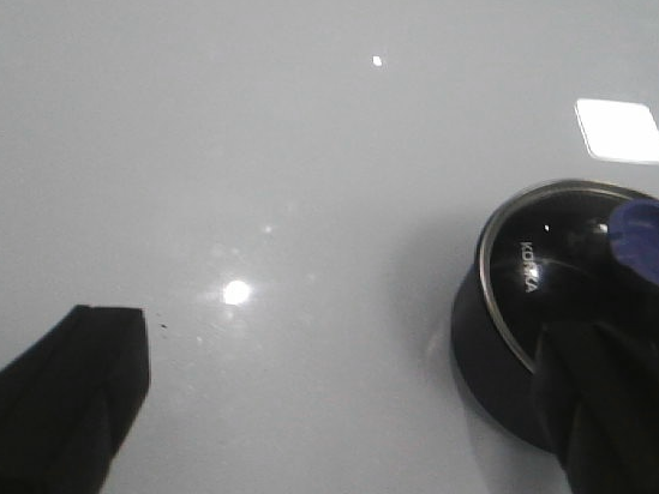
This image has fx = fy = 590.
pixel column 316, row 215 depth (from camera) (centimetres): 47.7
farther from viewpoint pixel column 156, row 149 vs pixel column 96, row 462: pixel column 156, row 149
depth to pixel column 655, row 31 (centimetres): 67.3
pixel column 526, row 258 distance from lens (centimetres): 35.8
